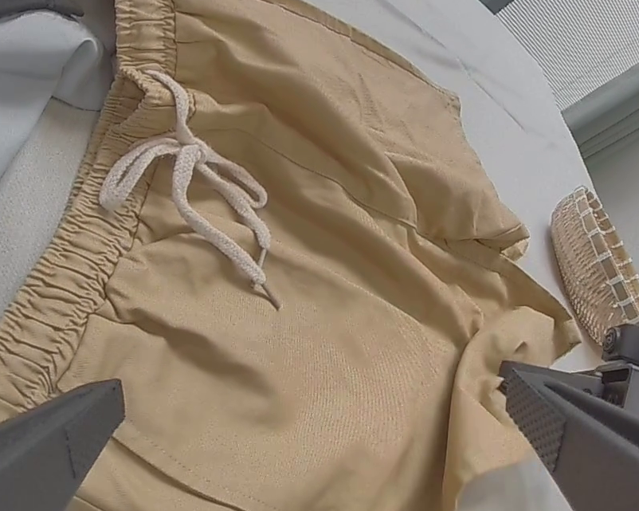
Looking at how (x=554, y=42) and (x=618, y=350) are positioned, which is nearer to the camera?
(x=618, y=350)

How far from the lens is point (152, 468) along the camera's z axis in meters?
0.15

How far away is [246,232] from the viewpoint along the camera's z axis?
21.4 cm

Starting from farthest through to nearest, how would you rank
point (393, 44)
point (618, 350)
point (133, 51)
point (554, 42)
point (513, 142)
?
point (554, 42) → point (513, 142) → point (393, 44) → point (618, 350) → point (133, 51)

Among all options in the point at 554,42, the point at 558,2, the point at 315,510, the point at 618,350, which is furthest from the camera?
the point at 554,42

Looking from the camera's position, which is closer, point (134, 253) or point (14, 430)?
point (14, 430)

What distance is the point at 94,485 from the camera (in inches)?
5.11

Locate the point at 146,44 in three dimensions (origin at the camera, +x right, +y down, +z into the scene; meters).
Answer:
(-0.084, -0.099, 0.170)

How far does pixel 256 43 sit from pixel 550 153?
2.732 ft

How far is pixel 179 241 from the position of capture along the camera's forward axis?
0.19m

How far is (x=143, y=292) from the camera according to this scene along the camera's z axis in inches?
6.66

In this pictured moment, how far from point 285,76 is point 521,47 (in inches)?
56.29

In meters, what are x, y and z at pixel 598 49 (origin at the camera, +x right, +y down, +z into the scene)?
(1.146, -0.781, 1.339)

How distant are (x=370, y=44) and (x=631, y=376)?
1.265 feet

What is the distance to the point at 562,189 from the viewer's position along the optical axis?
2.473 ft

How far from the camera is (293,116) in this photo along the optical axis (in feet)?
0.71

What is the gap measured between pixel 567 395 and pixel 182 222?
164 mm

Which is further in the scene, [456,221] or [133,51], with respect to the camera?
[456,221]

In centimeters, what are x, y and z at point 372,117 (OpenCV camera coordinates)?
(4.7, -11.9, 34.5)

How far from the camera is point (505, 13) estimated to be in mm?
1199

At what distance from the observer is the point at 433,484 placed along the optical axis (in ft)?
0.84

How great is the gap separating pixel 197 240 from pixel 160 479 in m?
0.10

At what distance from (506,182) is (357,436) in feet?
1.42
